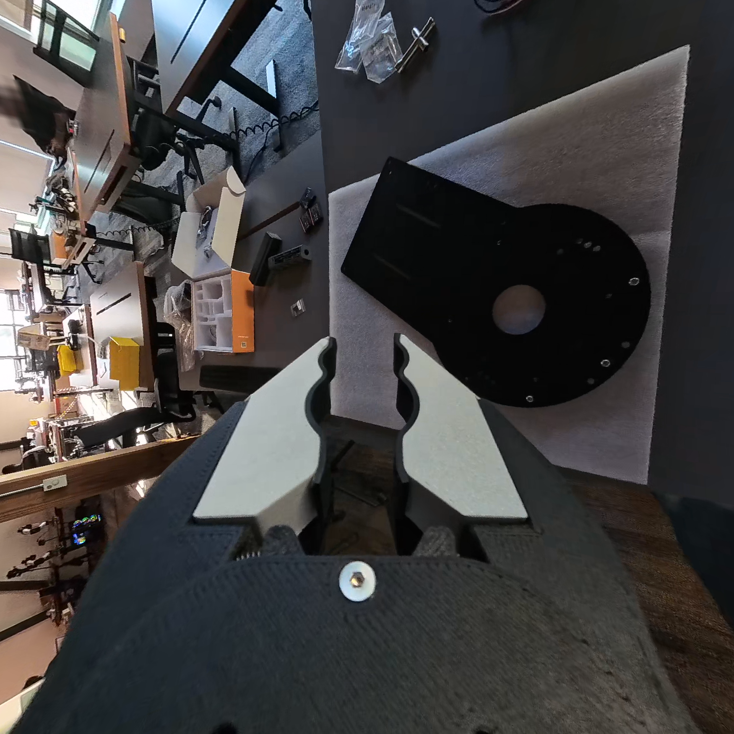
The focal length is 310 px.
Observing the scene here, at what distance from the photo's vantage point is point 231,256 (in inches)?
42.15

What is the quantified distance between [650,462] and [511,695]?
0.252 meters

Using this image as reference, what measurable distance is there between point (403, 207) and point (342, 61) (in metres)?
0.200

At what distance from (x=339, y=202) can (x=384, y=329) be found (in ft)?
0.552

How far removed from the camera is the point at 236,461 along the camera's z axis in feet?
0.247

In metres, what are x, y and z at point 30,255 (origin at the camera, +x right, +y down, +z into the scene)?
(-4.897, -1.619, 4.475)

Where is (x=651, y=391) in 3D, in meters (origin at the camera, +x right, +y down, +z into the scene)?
(0.195, 0.017, 0.211)

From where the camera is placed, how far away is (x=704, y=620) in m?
0.913

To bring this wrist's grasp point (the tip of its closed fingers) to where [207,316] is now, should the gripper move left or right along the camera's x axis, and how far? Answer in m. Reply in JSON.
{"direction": "left", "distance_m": 0.639}

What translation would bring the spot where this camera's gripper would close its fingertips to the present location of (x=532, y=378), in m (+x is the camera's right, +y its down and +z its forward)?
(0.134, 0.024, 0.095)

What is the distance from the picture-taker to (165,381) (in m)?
2.195

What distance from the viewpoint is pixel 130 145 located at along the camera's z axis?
1.786 m

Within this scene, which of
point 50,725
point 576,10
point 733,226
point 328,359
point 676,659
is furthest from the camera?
point 676,659

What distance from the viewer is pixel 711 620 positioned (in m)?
0.905

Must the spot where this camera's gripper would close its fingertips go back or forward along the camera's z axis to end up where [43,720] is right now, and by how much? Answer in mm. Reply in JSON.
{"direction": "back", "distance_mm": 112}

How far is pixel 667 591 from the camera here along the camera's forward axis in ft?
3.154

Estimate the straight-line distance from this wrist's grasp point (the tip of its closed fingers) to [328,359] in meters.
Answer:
0.038

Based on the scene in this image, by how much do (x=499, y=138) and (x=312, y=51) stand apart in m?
2.315

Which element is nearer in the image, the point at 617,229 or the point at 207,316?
the point at 617,229

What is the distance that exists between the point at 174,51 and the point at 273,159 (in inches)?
26.83

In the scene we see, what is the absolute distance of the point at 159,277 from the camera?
141.41 inches

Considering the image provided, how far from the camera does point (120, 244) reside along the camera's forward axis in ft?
12.763

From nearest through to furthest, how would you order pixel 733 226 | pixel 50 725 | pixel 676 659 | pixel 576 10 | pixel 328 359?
pixel 50 725 → pixel 328 359 → pixel 733 226 → pixel 576 10 → pixel 676 659

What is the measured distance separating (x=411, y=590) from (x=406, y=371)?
6.7 cm

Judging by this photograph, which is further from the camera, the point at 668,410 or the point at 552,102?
the point at 552,102

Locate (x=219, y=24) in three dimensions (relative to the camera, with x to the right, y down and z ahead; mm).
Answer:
(-579, -1343, 1208)
